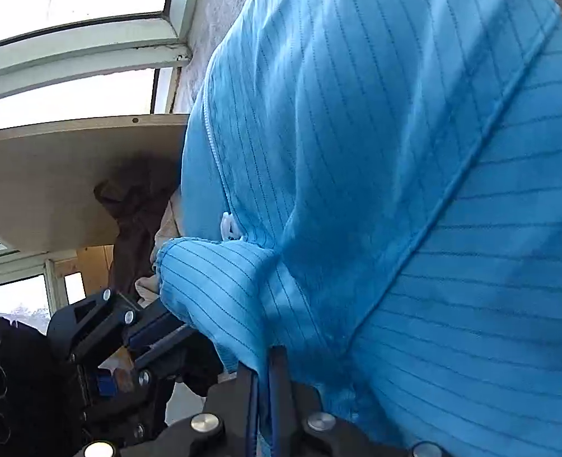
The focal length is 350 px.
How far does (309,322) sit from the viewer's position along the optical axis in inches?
4.36

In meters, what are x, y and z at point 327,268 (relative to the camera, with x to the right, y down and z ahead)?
(0.015, 0.012, 0.106)

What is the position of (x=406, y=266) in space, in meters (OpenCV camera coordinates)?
(0.033, 0.009, 0.086)

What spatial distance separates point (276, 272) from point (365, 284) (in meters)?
0.032

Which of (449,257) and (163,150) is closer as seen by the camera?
(449,257)

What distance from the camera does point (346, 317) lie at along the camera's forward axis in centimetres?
10.4

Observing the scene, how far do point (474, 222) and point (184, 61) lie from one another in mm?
358

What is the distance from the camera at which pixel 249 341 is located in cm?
10.1

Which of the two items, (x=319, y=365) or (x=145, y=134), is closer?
(x=319, y=365)

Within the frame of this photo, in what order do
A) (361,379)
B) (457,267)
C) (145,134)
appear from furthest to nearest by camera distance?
1. (145,134)
2. (361,379)
3. (457,267)

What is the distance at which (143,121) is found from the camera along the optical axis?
0.343 m

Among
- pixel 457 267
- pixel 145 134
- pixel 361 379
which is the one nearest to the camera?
pixel 457 267

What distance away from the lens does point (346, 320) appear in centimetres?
10.5

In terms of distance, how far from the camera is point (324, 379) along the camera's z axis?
110 millimetres

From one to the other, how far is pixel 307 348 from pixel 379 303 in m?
0.031

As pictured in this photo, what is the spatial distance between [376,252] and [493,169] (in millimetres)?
41

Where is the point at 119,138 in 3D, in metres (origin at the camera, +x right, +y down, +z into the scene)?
(-0.180, -0.107, 0.354)

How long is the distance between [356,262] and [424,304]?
2.4 centimetres

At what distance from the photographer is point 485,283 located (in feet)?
0.222

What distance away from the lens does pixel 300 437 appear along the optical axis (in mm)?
67

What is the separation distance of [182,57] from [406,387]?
37.1cm

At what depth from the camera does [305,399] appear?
82mm
